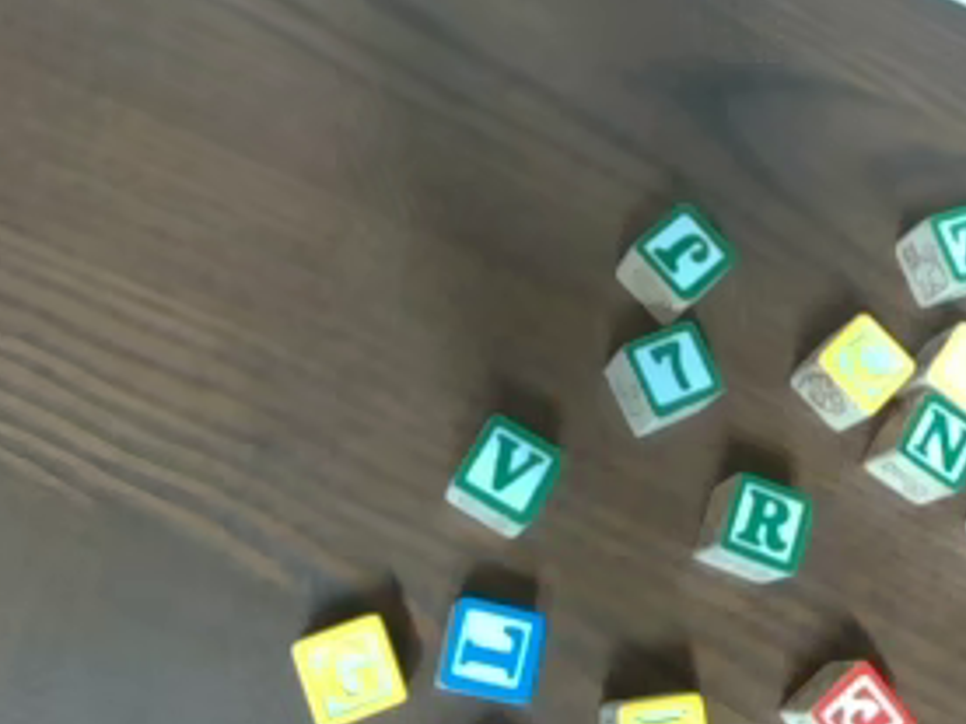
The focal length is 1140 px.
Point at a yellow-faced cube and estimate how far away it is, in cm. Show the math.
Pixel: (852, 372)
Opposite edges: (818, 411), (892, 337)
Span in the image = √((892 − 818)² + (411 − 337)²) = 105 px
True span ≈ 4.0 cm
Distance from the camera = focal length × true span ÷ span in the image = 1140 × 4.0 ÷ 105 = 43.4 cm
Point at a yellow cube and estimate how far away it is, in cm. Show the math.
Pixel: (344, 659)
Opposite edges: (302, 687), (392, 657)
Span in the image = √((392 − 302)² + (687 − 657)²) = 95 px
True span ≈ 3.0 cm
Distance from the camera = focal length × true span ÷ span in the image = 1140 × 3.0 ÷ 95 = 36.0 cm
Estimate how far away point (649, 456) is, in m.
0.44
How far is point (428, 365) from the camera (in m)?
0.43
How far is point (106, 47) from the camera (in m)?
0.44
